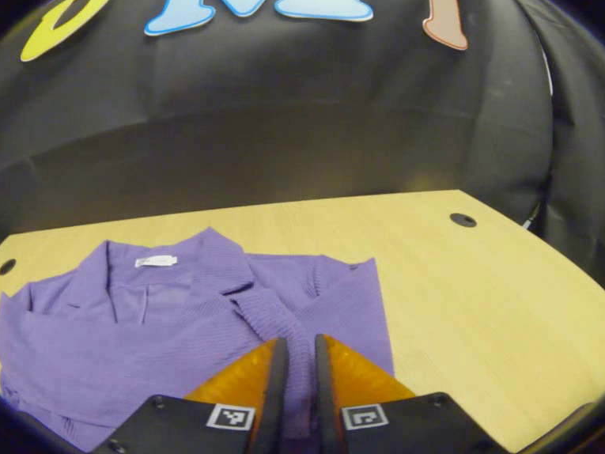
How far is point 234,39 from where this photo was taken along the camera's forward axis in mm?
277

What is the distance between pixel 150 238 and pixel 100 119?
26.2cm

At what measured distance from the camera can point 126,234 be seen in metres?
0.360

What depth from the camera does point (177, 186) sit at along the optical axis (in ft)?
1.325

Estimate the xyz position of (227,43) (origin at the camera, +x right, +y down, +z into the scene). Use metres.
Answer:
(-0.116, -0.324, 0.279)

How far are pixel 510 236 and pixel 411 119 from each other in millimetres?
318

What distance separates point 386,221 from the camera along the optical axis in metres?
0.404

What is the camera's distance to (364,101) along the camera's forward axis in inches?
15.12

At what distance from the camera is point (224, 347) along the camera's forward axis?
17.0 centimetres

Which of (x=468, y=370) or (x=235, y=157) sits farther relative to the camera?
(x=235, y=157)

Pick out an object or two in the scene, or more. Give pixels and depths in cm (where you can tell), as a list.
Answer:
- purple sweater (127, 330): 19.0 cm
- sleeve (270, 310)

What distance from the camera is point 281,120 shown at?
0.379 metres

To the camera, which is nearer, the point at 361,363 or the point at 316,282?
the point at 361,363

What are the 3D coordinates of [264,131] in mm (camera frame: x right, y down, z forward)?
(-62, -178, 385)

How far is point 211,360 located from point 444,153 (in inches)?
23.22

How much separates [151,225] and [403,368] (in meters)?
0.436

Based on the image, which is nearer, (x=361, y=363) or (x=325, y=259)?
(x=361, y=363)

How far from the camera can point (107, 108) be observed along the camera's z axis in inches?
11.28
